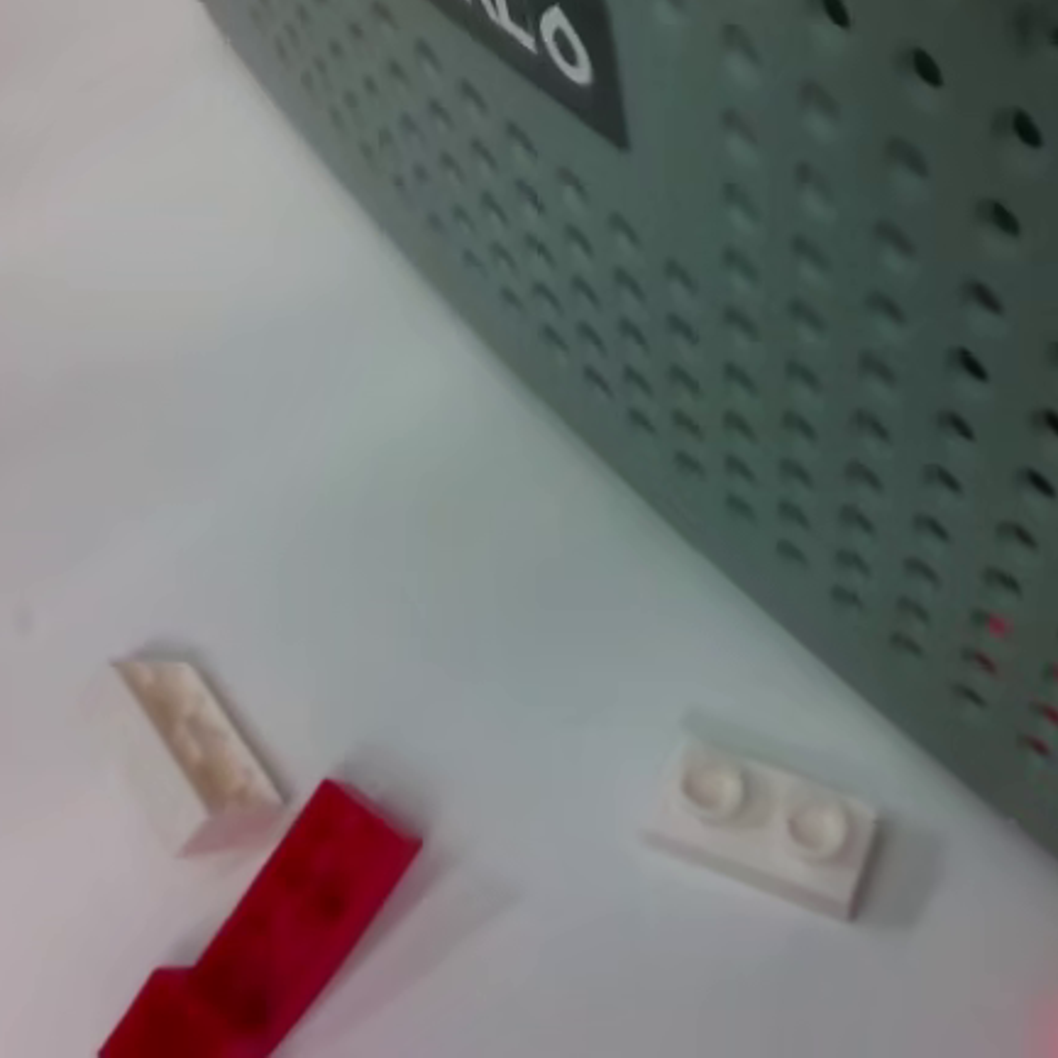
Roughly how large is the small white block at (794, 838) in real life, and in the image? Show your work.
Physical size ≈ 3.2 cm
Edges: (664, 786), (866, 867)
Apparent size = sqrt((866 - 664)^2 + (867 - 786)^2) = 218 px
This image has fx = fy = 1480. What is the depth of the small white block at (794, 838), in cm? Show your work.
Depth = focal length * physical size / apparent size = 1480 * 3.2 / 218 = 21.7 cm
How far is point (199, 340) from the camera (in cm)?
27.0
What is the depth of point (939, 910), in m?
0.212
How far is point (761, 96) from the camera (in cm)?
13.6
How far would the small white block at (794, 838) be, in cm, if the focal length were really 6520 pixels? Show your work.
Depth = focal length * physical size / apparent size = 6520 * 3.2 / 218 = 95.7 cm
